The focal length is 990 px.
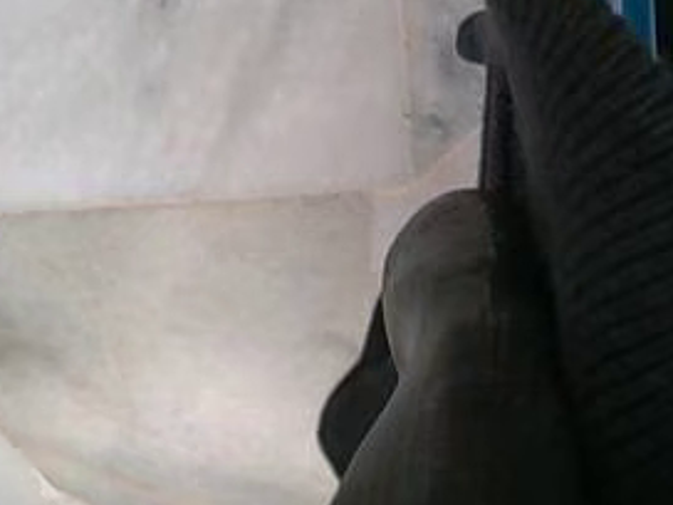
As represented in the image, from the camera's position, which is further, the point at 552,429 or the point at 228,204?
the point at 228,204

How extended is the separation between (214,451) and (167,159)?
0.655 feet

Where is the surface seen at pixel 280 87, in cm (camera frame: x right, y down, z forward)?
(-3.5, -10.9, 67.3)

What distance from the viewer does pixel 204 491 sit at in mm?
705

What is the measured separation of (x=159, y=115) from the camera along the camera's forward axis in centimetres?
69.8

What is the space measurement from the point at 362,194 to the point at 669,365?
1.986 ft

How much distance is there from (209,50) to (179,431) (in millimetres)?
258

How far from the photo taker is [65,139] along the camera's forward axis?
719 millimetres

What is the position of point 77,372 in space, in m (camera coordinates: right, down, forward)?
(-0.173, 0.082, 0.725)

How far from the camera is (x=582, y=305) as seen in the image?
0.197 feet

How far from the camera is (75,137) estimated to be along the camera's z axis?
2.350ft

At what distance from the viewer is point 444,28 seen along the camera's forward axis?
643 mm

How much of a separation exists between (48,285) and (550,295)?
27.40 inches

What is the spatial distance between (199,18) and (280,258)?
0.557 feet

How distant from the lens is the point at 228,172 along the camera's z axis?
68.6cm

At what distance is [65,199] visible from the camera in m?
0.721

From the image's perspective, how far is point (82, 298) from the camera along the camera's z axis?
72.1 cm

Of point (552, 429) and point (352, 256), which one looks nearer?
point (552, 429)

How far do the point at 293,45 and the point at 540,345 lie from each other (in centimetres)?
62.5

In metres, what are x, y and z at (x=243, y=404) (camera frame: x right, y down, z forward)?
(-0.060, 0.102, 0.693)
